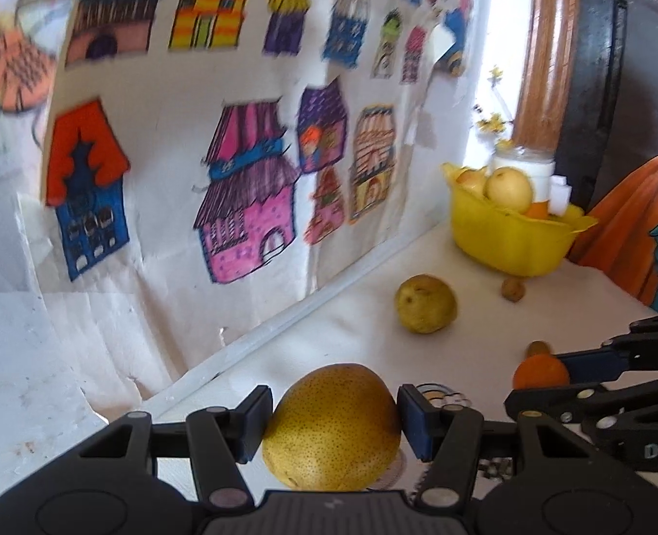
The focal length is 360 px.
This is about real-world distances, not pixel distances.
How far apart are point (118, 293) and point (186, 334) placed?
2.05 inches

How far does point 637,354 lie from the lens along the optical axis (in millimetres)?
141

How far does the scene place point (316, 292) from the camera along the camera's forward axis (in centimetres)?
32.4

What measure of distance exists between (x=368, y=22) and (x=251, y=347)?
27.2cm

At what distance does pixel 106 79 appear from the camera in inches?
4.55

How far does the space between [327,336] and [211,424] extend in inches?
8.56

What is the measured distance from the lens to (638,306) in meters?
0.411

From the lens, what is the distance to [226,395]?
237 mm

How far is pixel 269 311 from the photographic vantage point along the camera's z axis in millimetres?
260

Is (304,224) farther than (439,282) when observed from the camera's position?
No

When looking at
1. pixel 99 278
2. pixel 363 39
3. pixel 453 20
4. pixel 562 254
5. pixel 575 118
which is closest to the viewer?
pixel 99 278

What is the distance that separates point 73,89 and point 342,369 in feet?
0.528

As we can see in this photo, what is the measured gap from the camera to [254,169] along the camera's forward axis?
0.211m

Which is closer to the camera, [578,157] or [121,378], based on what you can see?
[121,378]

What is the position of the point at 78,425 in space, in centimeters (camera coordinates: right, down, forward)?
(-15.3, 9.0, 16.3)

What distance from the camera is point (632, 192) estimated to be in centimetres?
54.6

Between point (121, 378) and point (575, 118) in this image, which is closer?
point (121, 378)

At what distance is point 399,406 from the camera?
5.32 inches

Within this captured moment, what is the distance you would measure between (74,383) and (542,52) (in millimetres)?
659

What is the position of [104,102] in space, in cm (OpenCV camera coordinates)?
(-9.5, -7.3, 12.1)

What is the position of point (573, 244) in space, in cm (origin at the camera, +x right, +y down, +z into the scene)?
(55.2, -6.7, 68.3)

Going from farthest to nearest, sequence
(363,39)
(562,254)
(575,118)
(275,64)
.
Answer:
(575,118) > (562,254) > (363,39) > (275,64)

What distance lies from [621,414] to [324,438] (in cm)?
11.0
